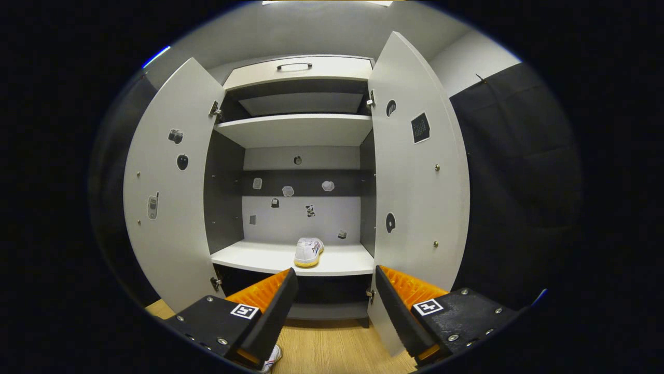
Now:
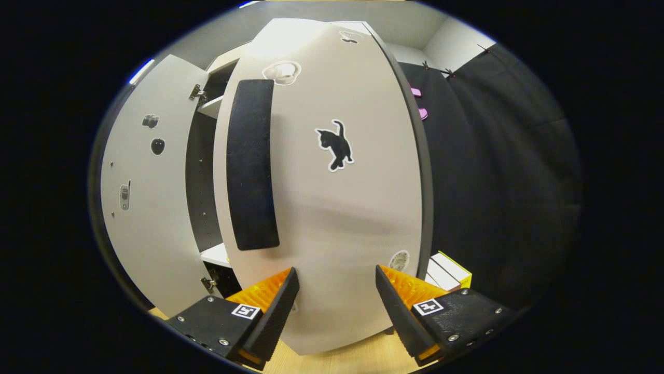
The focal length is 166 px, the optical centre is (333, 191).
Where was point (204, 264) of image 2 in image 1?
[213, 265]
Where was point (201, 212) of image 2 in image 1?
[211, 221]
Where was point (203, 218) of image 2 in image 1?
[212, 226]
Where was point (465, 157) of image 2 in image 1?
hidden
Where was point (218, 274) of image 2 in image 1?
[222, 274]
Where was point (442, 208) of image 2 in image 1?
hidden
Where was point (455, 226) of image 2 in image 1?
hidden
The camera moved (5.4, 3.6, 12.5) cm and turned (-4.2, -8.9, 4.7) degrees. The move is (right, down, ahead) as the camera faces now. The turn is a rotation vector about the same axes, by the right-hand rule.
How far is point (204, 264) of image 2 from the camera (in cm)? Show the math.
Match in image 1: (213, 265)
Lens distortion: too large to triangulate
Depth ≈ 28.6 cm
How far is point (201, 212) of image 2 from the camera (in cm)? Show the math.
Match in image 1: (211, 221)
Lens distortion: too large to triangulate
Depth ≈ 32.8 cm
